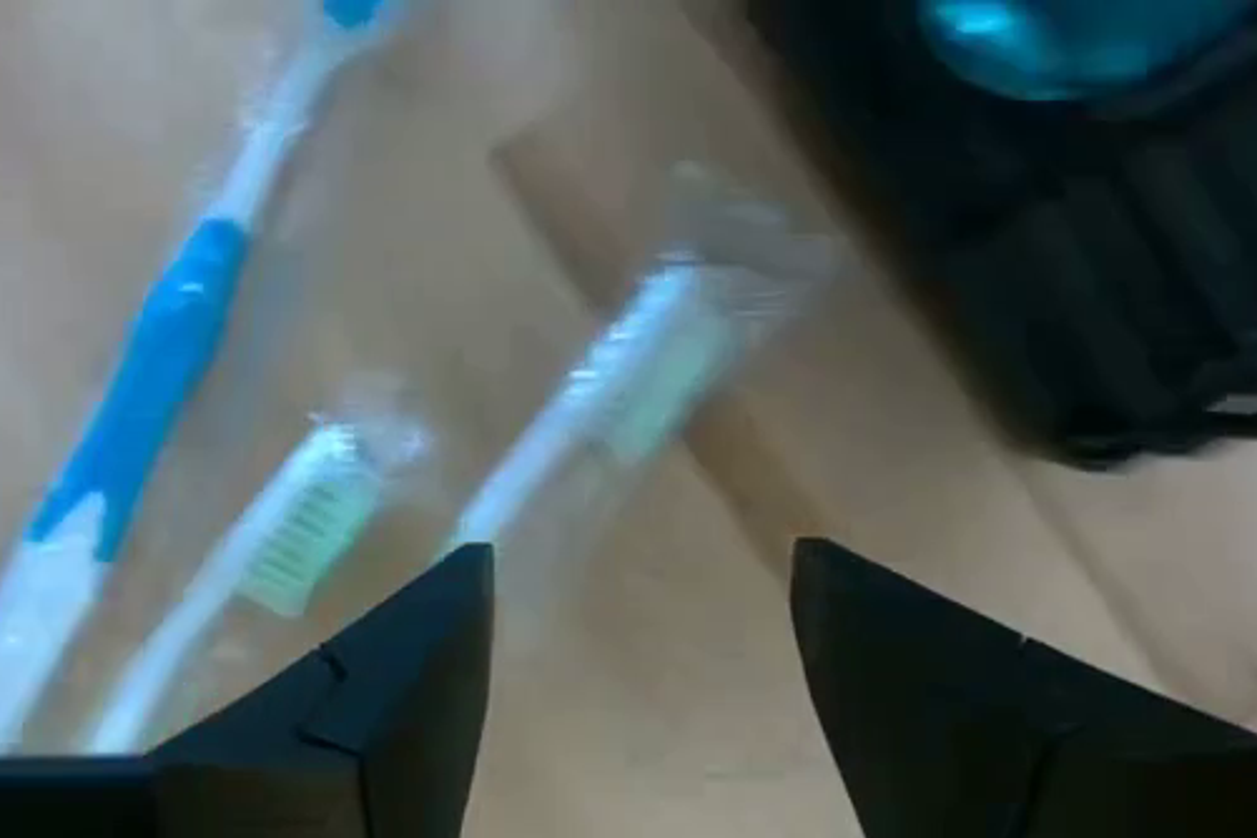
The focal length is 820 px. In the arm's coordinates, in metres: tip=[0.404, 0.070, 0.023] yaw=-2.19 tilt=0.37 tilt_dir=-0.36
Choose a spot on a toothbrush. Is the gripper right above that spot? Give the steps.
Toothbrush: pixel (41, 603)
Where the gripper would land: (659, 551)
Gap right in the image ≈ -0.106 m
Gap up in the image ≈ -0.011 m
Image right, in the arm's axes = (cos(yaw), sin(yaw)) = (cos(-2.19), sin(-2.19)) = (-0.580, -0.814)
Image up, in the arm's axes = (-sin(yaw), cos(yaw)) = (0.814, -0.580)
Move = gap right × image right + gap up × image up = -0.106 × (-0.580, -0.814) + (-0.011) × (0.814, -0.580) = (0.053, 0.093) m
Goal = tip + move = (0.404, 0.070) + (0.053, 0.093) = (0.457, 0.163) m
Distance to move = √(0.053² + 0.093²) = 0.107 m
Lined up (within 0.02 m)? 0.107 ≥ 0.02, so no
